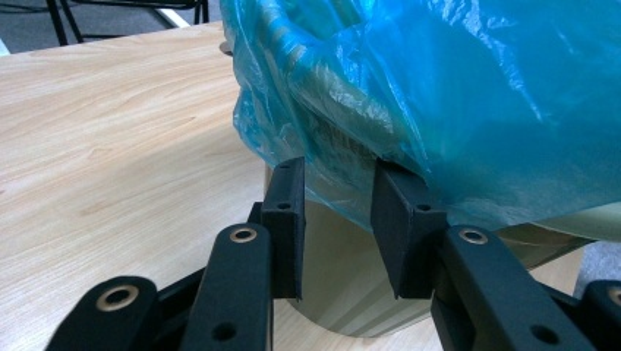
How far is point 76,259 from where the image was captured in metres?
0.231

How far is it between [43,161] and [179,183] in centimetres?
11.6

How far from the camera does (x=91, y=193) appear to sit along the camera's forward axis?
268 mm

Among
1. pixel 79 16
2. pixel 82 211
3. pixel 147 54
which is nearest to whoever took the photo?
pixel 82 211

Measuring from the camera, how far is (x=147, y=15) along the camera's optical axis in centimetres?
162.6

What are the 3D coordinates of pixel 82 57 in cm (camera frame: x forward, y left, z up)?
(38.4, 27.8, 14.4)

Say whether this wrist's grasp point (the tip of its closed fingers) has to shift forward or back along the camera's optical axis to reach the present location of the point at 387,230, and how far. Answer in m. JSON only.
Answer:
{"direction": "back", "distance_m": 0.023}

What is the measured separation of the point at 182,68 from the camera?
1.365ft

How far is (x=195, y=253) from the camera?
0.255 m

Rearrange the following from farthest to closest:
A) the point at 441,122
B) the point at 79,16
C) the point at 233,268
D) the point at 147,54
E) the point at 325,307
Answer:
the point at 79,16 → the point at 147,54 → the point at 325,307 → the point at 441,122 → the point at 233,268

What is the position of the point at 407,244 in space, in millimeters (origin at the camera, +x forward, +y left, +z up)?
(77, -23, -17)

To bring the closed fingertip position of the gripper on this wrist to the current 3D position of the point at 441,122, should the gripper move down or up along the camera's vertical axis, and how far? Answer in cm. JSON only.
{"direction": "up", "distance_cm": 2.2}

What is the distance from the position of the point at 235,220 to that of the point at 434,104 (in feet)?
0.755

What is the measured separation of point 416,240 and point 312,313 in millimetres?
180

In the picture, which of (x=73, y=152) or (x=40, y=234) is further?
(x=73, y=152)

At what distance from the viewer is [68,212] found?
253 mm

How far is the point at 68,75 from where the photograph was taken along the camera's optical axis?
1.173 ft

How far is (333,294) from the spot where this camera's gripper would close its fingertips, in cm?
11.1

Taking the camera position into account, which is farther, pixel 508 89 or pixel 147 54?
pixel 147 54

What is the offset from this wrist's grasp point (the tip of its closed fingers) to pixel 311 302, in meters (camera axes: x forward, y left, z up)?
(0.109, 0.009, -0.081)

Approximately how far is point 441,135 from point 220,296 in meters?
0.067

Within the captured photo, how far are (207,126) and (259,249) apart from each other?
31.4 centimetres

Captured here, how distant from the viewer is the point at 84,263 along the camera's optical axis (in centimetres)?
23.1

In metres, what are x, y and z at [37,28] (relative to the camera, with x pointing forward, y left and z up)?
(1.398, 1.208, 0.652)

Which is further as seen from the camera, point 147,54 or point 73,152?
point 147,54

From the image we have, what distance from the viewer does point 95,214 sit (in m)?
0.257

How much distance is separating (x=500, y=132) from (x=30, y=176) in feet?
1.115
